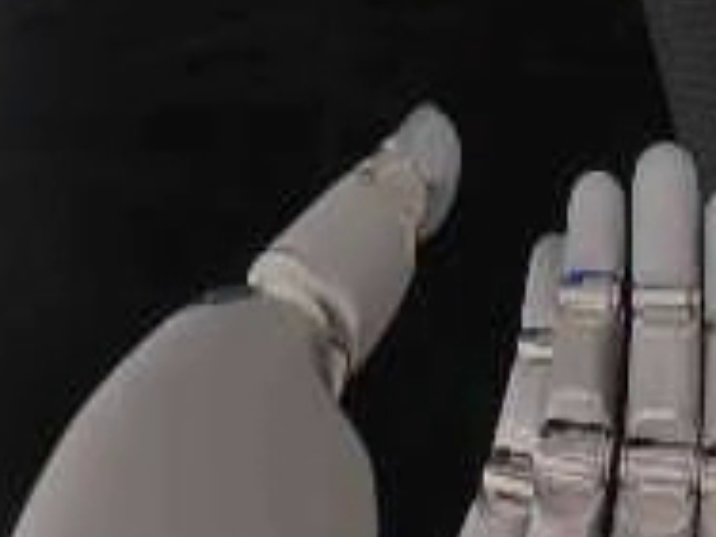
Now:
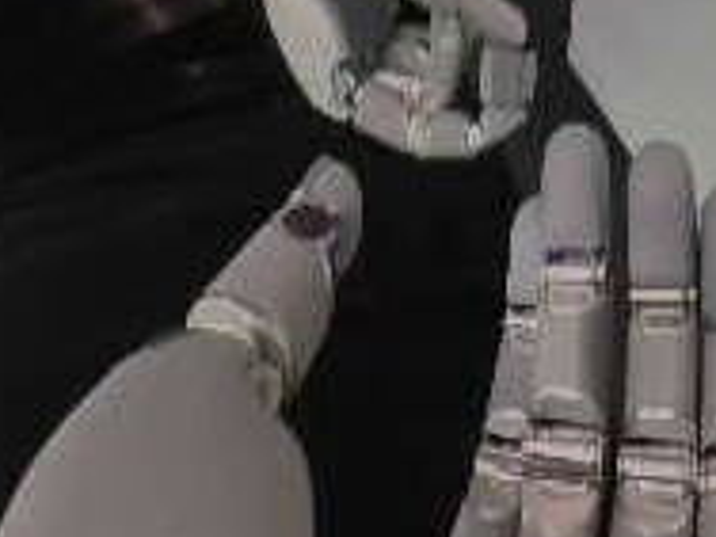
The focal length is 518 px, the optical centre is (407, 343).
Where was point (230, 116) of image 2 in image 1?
out of view
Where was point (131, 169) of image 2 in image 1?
out of view
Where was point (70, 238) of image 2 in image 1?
out of view
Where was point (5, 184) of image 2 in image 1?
out of view
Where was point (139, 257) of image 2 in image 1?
out of view
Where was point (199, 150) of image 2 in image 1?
out of view
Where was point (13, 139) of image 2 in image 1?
out of view
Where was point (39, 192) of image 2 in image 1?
out of view
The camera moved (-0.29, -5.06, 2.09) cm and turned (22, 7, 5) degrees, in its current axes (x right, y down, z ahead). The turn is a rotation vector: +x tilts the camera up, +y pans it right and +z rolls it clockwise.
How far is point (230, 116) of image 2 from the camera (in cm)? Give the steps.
Same point in image 1: out of view, so can't triangulate
Depth by eye ≈ 131.2 cm
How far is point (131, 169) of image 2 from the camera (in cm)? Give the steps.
Same point in image 1: out of view, so can't triangulate
Depth by eye ≈ 125.1 cm
